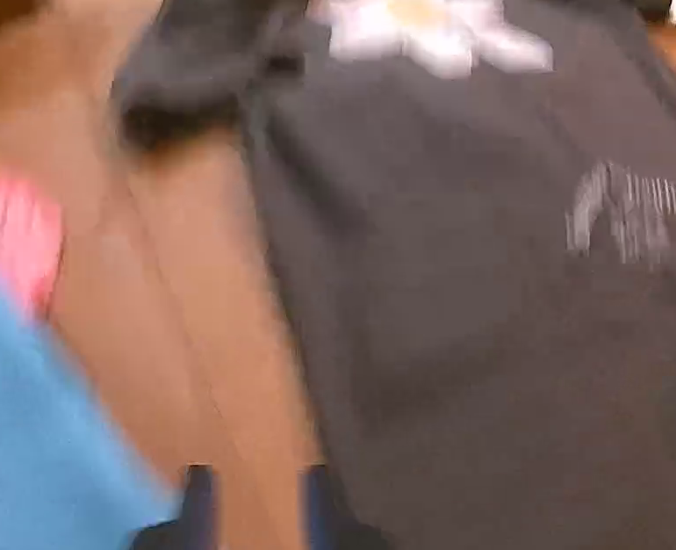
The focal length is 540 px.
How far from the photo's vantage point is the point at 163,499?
21.2 centimetres

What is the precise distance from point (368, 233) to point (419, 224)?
3.4 cm

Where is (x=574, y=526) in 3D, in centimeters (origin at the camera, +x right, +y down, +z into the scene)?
(12.6, 12.3, 23.5)

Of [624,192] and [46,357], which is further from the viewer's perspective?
[624,192]

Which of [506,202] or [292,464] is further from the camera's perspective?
[506,202]

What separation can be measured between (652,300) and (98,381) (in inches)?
13.48

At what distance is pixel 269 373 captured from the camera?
275 mm

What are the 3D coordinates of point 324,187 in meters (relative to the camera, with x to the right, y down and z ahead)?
(-0.008, -0.055, 0.337)

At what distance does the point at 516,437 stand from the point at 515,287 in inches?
3.63

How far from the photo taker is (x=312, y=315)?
295 mm

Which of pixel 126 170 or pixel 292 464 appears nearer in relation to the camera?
pixel 292 464

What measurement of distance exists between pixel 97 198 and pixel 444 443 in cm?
27.0

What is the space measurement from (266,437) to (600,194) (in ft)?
0.947

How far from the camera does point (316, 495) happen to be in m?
0.104

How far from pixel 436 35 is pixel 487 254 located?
237 millimetres

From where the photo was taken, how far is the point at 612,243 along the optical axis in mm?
334

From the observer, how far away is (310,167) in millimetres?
343

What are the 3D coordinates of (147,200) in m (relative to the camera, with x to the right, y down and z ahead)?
(-0.124, -0.051, 0.339)

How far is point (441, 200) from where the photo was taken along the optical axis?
1.136ft

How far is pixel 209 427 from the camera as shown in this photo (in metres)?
0.255

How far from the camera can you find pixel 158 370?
0.889 ft
